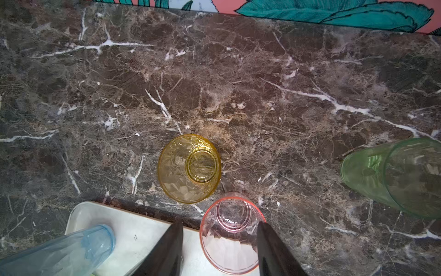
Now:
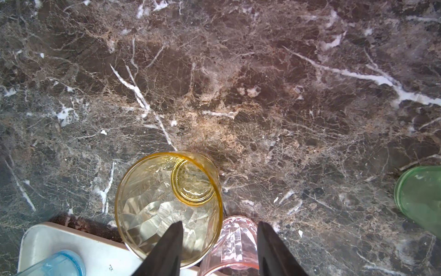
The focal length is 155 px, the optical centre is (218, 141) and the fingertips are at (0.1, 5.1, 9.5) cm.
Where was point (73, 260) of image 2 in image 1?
[107, 230]
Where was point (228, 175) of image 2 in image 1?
[225, 162]
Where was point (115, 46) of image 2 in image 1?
[149, 77]
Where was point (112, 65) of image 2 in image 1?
[146, 89]
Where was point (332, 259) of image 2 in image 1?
[302, 223]
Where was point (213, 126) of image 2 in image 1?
[215, 129]
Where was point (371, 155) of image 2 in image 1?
[322, 146]
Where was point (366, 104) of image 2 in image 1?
[315, 112]
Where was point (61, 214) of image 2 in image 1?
[100, 195]
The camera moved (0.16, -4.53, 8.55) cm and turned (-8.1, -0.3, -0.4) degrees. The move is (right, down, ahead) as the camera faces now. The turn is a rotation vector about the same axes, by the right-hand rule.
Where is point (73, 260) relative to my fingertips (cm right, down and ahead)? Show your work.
In image 1: (107, 230)
Lens distortion: small
Corrected for the turn = (107, 230) rotated by (8.1, 0.3, 0.4) degrees = (115, 202)
Disparity in y = 202 - 260 = -58 px
Pixels from centre = 202 - 141 = 61 px
Depth = (focal length * move down - pixels from centre * move ahead) / disparity = (155 * (-4.53) - 61 * 8.55) / (-58) = (-702.15 - 521.55) / (-58) = -1223.7 / (-58) = 21.1 cm
Right of the camera ~ -19.9 cm
Down from the camera ~ 15.1 cm
From the fingertips = (right, down, depth) - fingertips = (-19.9, 15.1, 21.1) - (0.1, 5.1, 9.5) = (-20.0, 10.0, 11.6) cm
Would closing now pinch that exact spot? no
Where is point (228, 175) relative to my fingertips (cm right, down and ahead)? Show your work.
In image 1: (225, 162)
Lens distortion: small
Corrected for the turn = (225, 162) rotated by (8.1, 0.3, 0.4) degrees = (226, 140)
Disparity in y = 140 - 175 = -35 px
Pixels from centre = 140 - 141 = -1 px
Depth = (focal length * move down - pixels from centre * move ahead) / disparity = (155 * (-4.53) - (-1) * 8.55) / (-35) = (-702.15 - (-8.55)) / (-35) = -693.6 / (-35) = 19.8 cm
Right of the camera ~ 1.3 cm
Down from the camera ~ 4.0 cm
From the fingertips = (right, down, depth) - fingertips = (1.3, 4.0, 19.8) - (0.1, 5.1, 9.5) = (1.2, -1.1, 10.3) cm
Would closing now pinch that exact spot? no
